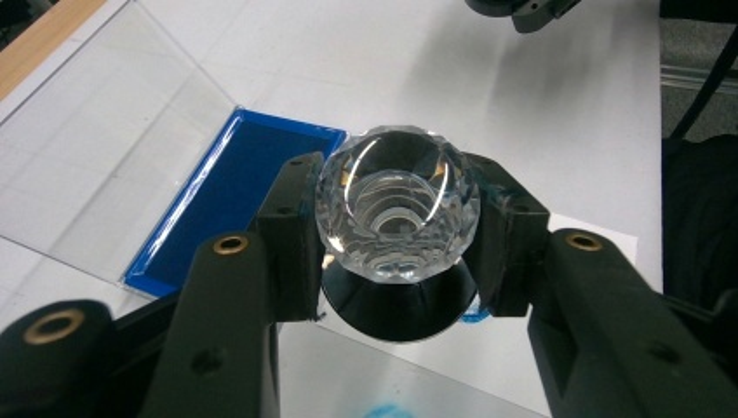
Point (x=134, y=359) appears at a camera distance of 6.3 centimetres.
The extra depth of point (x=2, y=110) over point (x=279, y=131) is 6.1 centimetres.
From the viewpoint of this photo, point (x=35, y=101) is 18.1 centimetres away.
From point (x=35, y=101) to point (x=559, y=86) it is 30.8 centimetres.
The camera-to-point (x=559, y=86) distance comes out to 26.3 centimetres.
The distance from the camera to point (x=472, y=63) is 28.3 centimetres.
